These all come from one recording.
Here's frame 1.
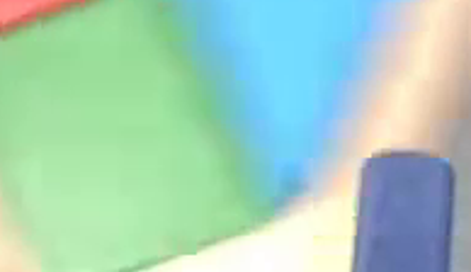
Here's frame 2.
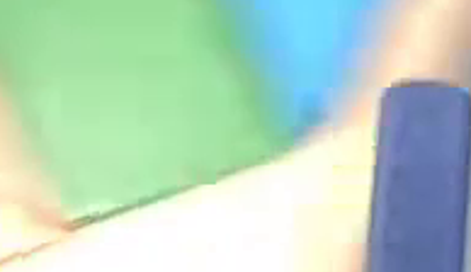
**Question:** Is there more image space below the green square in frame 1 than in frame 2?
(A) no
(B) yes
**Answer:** A

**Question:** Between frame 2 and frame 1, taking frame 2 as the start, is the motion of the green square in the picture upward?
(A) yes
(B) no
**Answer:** B

